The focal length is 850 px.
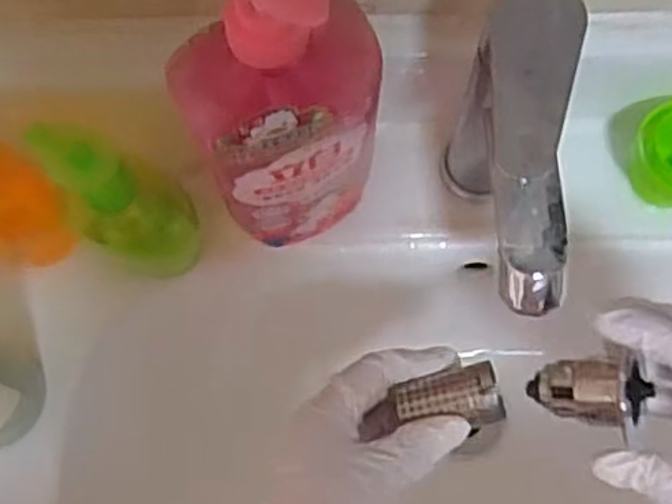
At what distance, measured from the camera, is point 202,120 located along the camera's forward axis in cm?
39.5

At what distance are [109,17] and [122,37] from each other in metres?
0.014

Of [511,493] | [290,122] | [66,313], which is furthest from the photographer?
[511,493]

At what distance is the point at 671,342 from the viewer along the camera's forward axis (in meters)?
0.355

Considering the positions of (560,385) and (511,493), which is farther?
(511,493)

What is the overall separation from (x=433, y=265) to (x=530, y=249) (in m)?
0.156

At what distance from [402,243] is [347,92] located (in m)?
0.195

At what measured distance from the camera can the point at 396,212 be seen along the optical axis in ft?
1.874

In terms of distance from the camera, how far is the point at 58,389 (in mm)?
539

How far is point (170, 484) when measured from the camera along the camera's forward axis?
0.564 m

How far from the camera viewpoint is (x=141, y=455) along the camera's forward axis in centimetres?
55.9

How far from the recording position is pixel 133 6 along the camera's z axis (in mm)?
500

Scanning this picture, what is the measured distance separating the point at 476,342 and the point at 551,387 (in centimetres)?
26.7

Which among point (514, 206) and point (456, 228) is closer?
point (514, 206)

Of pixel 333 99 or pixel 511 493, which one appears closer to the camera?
pixel 333 99

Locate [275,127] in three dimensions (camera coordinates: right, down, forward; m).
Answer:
(-0.027, -0.055, 0.374)

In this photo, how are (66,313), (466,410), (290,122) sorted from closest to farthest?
1. (290,122)
2. (466,410)
3. (66,313)

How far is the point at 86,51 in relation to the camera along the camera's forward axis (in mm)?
527

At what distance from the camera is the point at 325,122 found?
39.5 cm

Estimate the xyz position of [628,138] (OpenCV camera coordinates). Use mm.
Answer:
(189, -74, 555)

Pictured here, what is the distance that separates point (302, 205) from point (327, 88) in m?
0.106

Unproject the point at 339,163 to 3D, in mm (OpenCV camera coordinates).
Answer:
(2, -47, 451)

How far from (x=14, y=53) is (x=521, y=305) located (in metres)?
0.342
